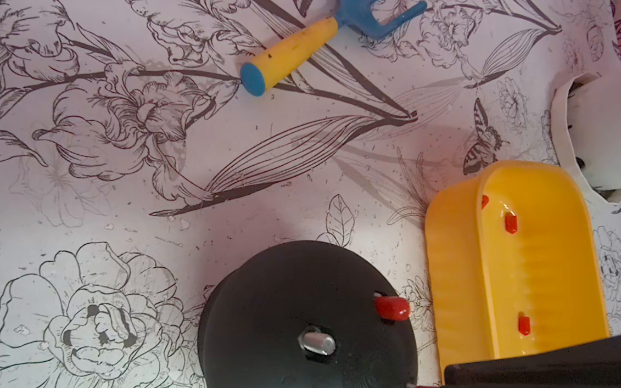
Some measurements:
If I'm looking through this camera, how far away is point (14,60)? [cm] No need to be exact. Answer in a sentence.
It's about 21 cm away.
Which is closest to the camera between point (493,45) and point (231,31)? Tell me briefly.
Closer: point (231,31)
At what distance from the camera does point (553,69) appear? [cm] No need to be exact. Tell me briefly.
55 cm or so.
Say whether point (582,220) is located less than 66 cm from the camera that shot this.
Yes
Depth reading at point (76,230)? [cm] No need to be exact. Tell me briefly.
Roughly 21 cm.
